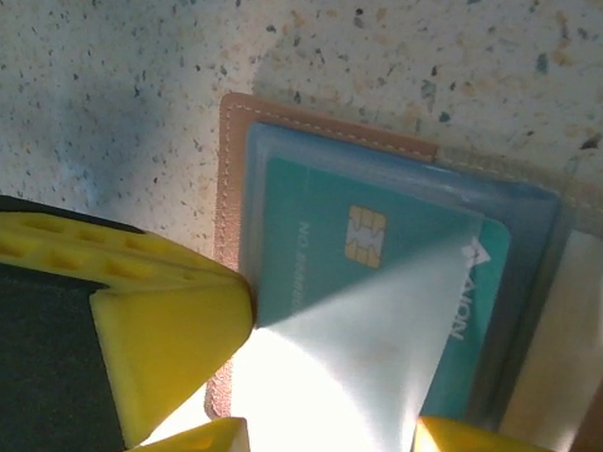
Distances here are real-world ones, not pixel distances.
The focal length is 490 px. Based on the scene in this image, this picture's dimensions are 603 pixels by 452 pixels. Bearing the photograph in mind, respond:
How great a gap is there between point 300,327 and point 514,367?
0.162 ft

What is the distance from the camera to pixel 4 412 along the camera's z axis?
91 mm

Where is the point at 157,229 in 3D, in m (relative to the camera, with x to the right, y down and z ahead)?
(-0.048, 0.001, 0.168)

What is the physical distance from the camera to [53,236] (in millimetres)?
114

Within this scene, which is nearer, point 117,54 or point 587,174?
point 587,174

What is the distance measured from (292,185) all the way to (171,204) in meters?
0.06

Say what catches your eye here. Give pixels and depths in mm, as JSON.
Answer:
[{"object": "top sleeve", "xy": [523, 218], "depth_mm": 83}]

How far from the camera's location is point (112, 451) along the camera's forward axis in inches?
3.80

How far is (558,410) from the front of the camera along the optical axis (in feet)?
0.28

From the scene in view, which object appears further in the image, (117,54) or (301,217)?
(117,54)

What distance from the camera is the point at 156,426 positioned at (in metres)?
0.10

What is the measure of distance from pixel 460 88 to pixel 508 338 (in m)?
0.05

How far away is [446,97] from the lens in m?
0.09

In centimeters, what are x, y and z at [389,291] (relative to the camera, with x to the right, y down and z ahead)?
(1.8, 1.3, 9.9)

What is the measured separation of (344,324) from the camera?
0.355 ft

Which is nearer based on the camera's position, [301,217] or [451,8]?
[451,8]

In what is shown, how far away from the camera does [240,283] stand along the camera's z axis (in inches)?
4.69
